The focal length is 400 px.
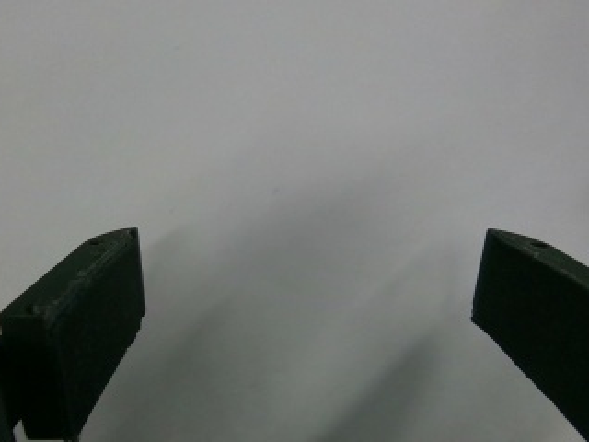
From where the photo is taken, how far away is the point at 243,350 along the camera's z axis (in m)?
0.117

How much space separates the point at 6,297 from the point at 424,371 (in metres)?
0.130

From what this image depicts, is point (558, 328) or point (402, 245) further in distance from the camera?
point (402, 245)

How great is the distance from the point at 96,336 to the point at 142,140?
9.6cm

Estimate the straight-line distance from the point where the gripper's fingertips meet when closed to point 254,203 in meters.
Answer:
0.033

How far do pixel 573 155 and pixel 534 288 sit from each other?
0.314 ft

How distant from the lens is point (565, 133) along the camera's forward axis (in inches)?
6.06

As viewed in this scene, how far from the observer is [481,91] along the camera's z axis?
0.533ft

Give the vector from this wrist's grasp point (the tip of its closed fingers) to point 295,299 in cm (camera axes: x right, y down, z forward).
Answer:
(-0.4, 1.7, 1.0)

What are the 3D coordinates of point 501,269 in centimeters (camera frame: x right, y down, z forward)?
(4.5, 1.1, 8.8)

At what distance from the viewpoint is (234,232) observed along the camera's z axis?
0.437 feet

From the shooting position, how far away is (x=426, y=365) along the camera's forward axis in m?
0.117

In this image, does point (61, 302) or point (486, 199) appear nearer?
point (61, 302)

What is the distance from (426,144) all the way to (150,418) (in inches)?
5.06

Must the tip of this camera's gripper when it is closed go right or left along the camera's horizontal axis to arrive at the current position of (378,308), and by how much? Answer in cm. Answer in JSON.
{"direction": "right", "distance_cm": 2.2}

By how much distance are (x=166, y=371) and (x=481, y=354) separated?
0.092 m

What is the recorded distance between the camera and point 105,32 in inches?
6.90

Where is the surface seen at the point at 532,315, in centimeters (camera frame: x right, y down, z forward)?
(4.7, 1.9, 8.1)

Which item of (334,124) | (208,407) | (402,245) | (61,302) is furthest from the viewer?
(334,124)

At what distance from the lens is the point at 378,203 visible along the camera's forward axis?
0.456 feet

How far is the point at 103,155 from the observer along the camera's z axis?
0.146 metres

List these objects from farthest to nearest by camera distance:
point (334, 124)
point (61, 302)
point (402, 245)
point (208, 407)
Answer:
point (334, 124), point (402, 245), point (208, 407), point (61, 302)

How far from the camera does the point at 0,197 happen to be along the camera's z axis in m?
0.137

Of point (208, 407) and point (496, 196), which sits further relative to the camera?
point (496, 196)

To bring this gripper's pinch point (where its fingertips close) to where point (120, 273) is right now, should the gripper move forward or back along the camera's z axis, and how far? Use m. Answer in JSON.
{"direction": "back", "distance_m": 0.034}

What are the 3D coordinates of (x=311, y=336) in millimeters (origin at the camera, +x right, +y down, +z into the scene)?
(5, 34, 120)

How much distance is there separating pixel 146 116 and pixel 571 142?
0.161m
